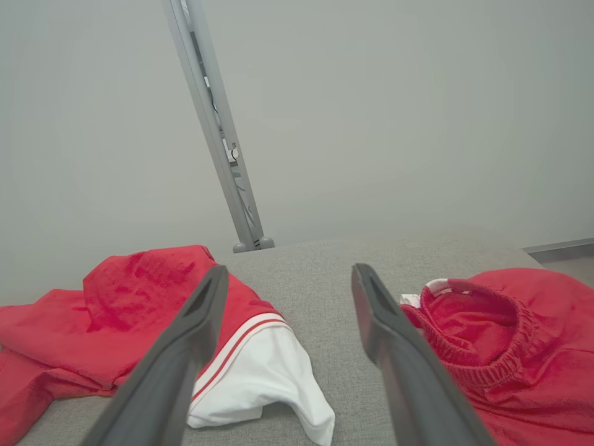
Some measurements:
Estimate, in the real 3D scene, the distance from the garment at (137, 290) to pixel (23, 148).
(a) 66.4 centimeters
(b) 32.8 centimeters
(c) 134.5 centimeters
a
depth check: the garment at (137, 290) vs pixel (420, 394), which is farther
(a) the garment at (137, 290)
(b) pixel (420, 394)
a
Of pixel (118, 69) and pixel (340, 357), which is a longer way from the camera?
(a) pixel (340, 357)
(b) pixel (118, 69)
b
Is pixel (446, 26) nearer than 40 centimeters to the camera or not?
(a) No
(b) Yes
a
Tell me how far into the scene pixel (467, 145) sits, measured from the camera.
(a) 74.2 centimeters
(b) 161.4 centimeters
a
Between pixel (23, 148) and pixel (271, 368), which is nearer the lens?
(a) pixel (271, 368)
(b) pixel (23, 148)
a
